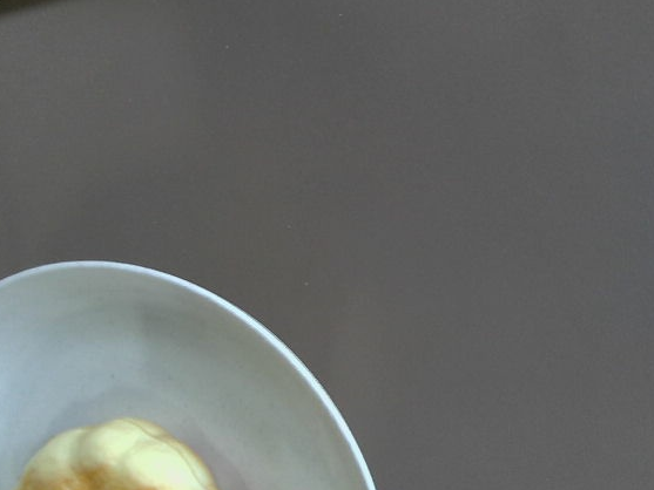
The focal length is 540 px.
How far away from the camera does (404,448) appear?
0.279 metres

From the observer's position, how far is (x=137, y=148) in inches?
12.76

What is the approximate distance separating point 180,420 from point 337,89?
7.31 inches

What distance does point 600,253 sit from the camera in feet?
0.833

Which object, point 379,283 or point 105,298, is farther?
point 379,283

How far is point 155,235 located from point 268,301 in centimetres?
8.1

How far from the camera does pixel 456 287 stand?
27.2 cm

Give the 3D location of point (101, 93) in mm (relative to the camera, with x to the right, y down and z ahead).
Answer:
(-138, -93, 332)

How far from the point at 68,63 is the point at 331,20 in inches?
6.72

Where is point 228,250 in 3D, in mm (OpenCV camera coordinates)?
(-56, 3, 307)

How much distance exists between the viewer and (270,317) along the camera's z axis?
300 mm

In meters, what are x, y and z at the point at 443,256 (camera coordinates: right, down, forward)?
(0.059, 0.006, 0.274)

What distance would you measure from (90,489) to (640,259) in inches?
9.52

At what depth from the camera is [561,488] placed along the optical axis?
0.846 ft

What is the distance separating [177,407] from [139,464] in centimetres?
2.4

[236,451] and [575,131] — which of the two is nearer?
[236,451]

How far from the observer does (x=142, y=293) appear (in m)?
0.190

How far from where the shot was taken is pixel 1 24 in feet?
1.161

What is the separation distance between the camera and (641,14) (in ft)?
0.818

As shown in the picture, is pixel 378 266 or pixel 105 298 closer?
pixel 105 298

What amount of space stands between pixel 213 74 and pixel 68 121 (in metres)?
0.102
